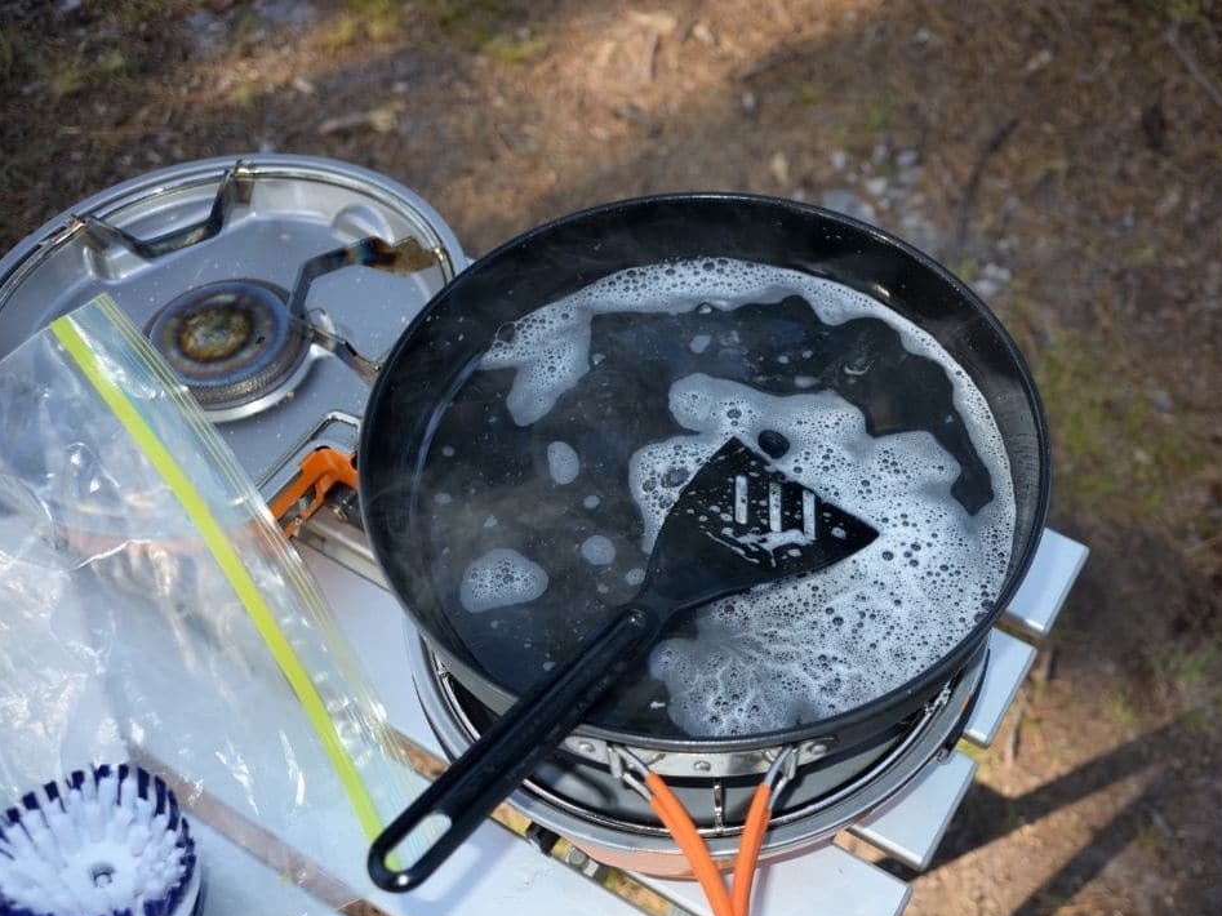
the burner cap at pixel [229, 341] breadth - 0.07 meters.
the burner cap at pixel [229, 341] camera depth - 0.70 meters.
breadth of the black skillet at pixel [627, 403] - 0.26 meters.
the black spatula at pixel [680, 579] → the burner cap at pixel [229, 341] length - 0.26 meters.
